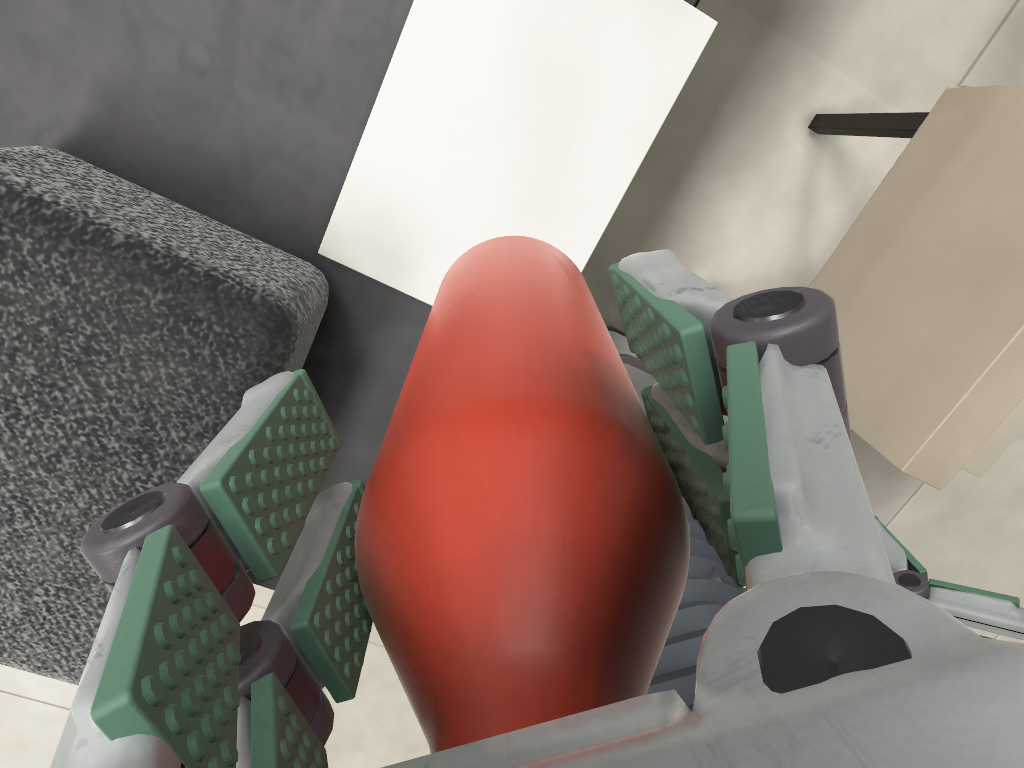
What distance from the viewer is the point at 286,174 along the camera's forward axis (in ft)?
1.86

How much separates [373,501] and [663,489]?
0.178 feet

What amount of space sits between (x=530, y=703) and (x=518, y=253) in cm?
17.5

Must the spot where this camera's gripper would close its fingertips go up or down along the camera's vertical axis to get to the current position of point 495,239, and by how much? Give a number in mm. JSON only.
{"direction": "up", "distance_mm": 74}

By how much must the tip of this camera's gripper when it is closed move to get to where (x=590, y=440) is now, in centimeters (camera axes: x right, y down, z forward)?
(1.8, -0.3, -1.9)

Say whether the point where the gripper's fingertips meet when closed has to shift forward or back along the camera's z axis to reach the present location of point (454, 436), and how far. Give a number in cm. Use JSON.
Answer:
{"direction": "back", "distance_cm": 1.8}

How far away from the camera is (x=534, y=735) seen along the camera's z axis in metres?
0.04

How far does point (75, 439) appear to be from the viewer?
0.49 meters

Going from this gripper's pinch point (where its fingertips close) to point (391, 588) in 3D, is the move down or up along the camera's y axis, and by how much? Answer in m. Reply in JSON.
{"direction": "down", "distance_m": 0.022}

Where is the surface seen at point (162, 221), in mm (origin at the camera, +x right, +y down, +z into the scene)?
(-280, -130, 492)

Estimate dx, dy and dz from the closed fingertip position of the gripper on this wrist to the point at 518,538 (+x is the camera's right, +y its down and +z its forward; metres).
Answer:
(0.005, 0.011, -0.032)

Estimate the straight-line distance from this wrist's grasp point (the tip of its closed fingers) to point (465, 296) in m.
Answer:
0.07

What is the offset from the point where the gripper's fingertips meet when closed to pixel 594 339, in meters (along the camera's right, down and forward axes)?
(0.026, -0.025, 0.035)

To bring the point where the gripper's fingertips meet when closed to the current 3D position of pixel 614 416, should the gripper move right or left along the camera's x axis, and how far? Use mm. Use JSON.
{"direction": "right", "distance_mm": 24}

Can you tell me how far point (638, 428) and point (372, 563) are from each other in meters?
0.06

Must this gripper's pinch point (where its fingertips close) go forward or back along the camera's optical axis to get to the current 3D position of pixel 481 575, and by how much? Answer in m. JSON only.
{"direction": "back", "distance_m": 0.035}

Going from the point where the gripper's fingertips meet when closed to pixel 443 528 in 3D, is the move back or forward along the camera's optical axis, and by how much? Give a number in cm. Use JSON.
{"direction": "back", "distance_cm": 2.8}

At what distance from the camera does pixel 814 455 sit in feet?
0.20

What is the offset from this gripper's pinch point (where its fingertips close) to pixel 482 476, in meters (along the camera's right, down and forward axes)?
(-0.001, 0.003, -0.025)

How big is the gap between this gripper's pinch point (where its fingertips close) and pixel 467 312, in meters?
0.06
